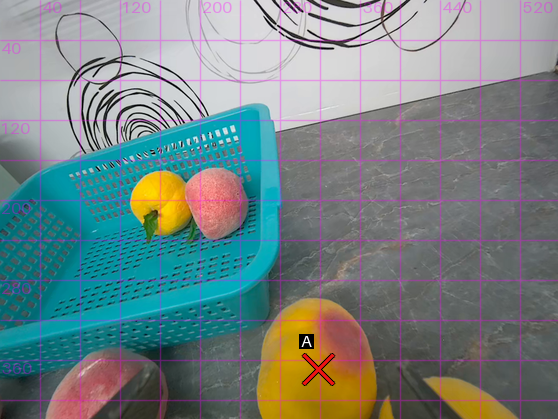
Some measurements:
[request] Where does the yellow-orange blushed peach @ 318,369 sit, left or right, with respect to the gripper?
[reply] Right
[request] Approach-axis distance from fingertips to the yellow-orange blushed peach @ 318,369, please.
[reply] Roughly 3 centimeters
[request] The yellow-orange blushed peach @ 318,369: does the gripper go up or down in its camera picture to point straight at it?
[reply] Down
